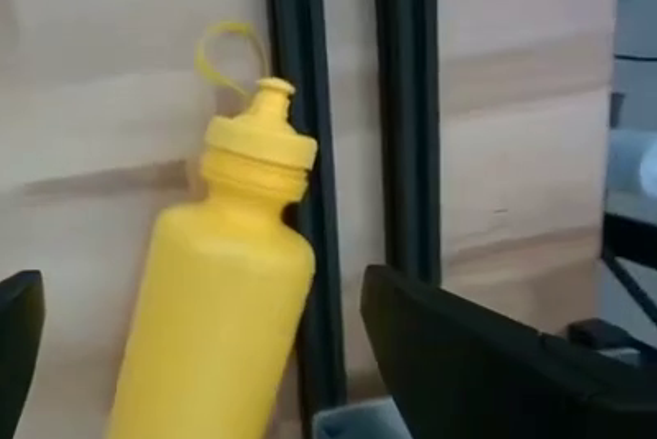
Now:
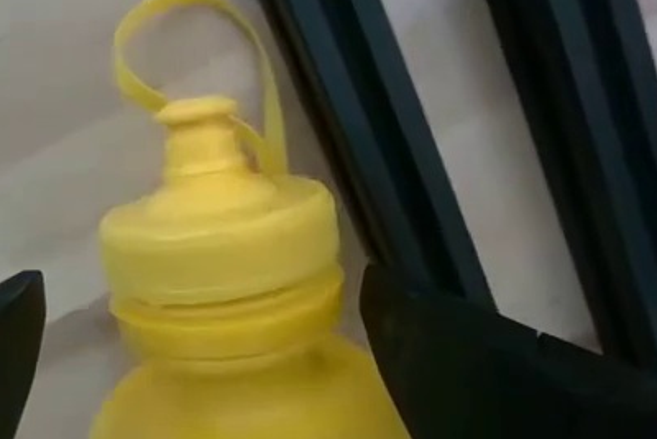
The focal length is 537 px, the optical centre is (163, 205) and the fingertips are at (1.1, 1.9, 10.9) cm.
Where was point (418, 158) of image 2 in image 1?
[323, 142]
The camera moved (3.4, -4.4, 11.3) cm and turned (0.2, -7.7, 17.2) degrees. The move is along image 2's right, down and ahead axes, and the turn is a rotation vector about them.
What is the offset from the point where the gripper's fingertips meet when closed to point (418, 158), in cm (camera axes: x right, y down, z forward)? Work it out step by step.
Same point in image 1: (323, 142)
Lens distortion: small
Without the rotation = (323, 142) rotated by (-0.2, 7.7, -17.2) degrees = (377, 83)
Disparity in y = 83 − 158 = -75 px
Pixels from centre = 83 − 205 = -122 px
Depth = (focal length × move down − pixels from centre × move ahead) / disparity = (537 × (-4.4) − (-122) × 11.3) / (-75) = (-2362.8 − (-1378.6)) / (-75) = -984.2 / (-75) = 13.1 cm
Right of the camera = (x − centre x) × depth / focal length = (418 − 163) × 13.1 / 537 = 6.2 cm
Down from the camera = (y − centre y) × depth / focal length = (158 − 205) × 13.1 / 537 = -1.1 cm
Offset = (right, down, depth) − fingertips = (6.2, -1.1, 13.1) − (1.1, 1.9, 10.9) = (5.1, -3.0, 2.2) cm
Between the fingers? no
